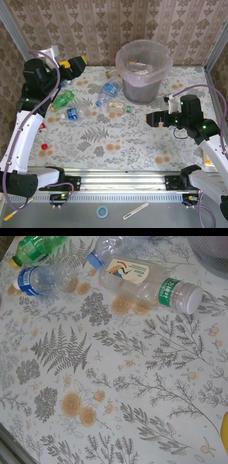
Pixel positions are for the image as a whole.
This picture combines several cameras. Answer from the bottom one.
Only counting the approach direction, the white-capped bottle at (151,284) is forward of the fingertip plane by 25.5 cm.
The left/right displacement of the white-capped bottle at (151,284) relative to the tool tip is 6.6 cm right.
